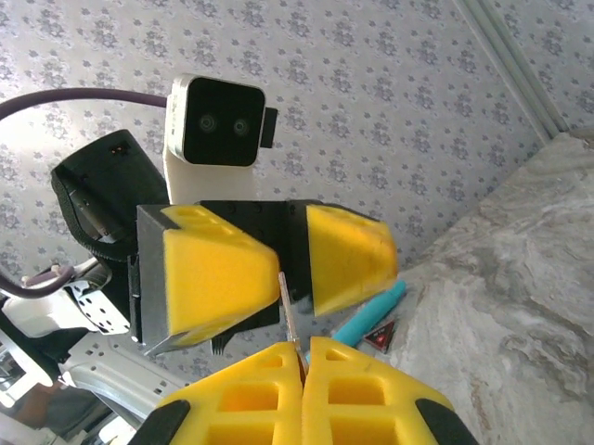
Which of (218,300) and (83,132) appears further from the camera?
(83,132)

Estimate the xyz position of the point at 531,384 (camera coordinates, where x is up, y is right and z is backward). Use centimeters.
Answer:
(-15.8, 22.7, -35.0)

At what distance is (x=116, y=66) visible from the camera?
0.64 m

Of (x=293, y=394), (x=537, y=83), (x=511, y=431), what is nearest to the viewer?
(x=293, y=394)

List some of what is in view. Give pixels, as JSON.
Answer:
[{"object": "thin silver key", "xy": [287, 305]}]

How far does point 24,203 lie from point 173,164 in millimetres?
625

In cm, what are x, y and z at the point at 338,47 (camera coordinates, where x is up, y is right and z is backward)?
(33.6, 7.7, -69.0)

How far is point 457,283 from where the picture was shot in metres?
0.56

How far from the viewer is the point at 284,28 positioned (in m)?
0.67

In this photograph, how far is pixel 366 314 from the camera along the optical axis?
607 mm

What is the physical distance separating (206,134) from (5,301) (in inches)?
14.10

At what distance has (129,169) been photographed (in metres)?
0.23

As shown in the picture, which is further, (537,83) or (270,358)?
(537,83)

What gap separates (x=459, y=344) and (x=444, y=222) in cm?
36.0

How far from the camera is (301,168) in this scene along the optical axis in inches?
27.86

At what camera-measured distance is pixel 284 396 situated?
65 millimetres

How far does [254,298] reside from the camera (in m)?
0.11

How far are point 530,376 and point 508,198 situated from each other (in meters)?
0.38
